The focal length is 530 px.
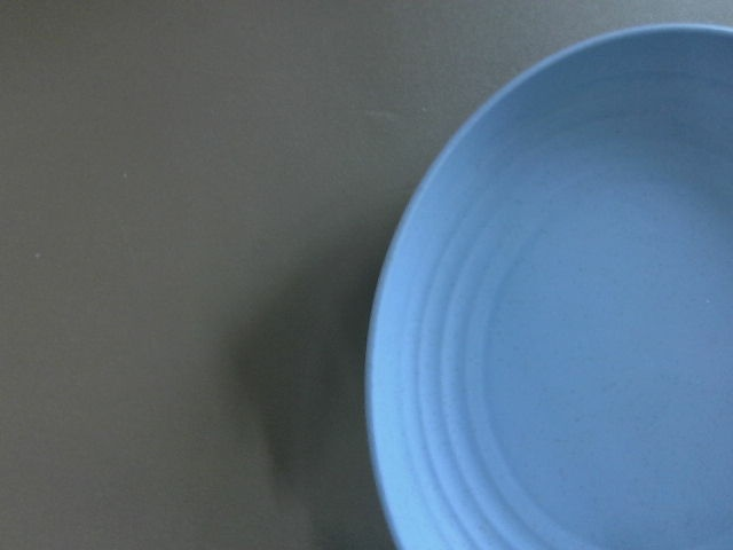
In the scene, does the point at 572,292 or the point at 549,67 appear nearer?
the point at 549,67

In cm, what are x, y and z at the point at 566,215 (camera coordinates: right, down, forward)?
(7.1, -2.2, 18.9)

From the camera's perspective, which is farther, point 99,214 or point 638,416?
point 638,416

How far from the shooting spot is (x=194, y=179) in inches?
6.77

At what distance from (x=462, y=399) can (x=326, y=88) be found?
0.114 metres

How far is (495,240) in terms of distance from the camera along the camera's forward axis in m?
0.181

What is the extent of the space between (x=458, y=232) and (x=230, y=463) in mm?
104

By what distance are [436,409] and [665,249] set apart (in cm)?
10.5

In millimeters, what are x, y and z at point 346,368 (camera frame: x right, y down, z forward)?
(-7, 30, 178)

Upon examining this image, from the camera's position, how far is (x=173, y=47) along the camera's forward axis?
173 mm

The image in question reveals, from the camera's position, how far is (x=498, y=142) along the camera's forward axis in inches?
6.58

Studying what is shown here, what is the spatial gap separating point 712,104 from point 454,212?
10.5 cm

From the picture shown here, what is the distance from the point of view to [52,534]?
160mm

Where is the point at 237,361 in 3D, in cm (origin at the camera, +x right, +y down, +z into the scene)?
(-4.2, 2.7, 17.2)

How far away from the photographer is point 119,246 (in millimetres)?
167

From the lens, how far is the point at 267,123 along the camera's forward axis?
0.580 feet

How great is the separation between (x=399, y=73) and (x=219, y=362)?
0.115m

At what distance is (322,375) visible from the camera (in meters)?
0.176

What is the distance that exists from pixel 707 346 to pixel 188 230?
18.9 centimetres

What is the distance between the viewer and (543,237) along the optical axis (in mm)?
187

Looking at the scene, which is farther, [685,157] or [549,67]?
[685,157]
